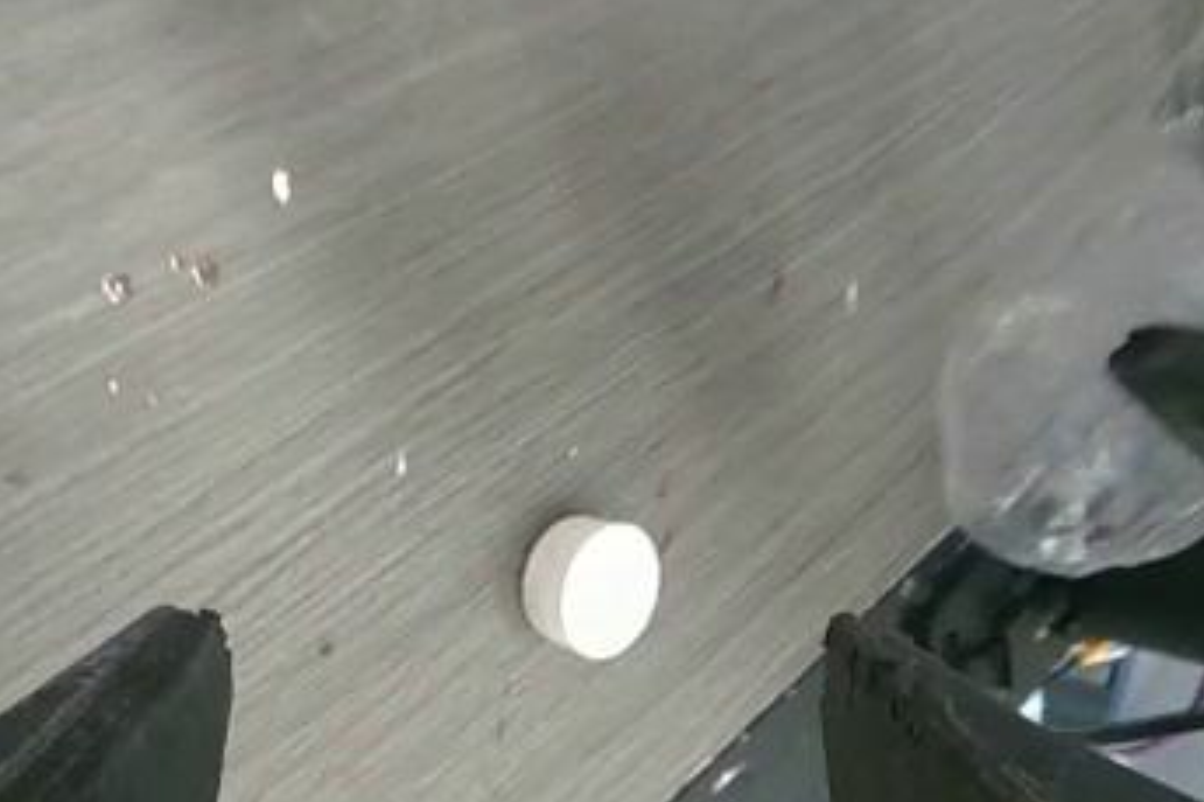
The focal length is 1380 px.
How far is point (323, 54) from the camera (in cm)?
25.1
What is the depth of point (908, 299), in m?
0.401
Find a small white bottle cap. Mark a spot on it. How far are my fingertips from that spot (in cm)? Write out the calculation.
Where the fingertips would meet: at (522, 646), depth ≈ 14.9 cm
Small white bottle cap: at (593, 572), depth ≈ 31.0 cm
Ahead = object depth − fingertip depth = 31.0 − 14.9 = 16.1 cm
Right of the fingertips ≈ 1.2 cm
Down from the fingertips ≈ 0.3 cm
Total distance = √(ahead² + right² + down²) = √(16.1² + 1.2² + 0.3²) = 16.1 cm
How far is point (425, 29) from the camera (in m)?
0.265
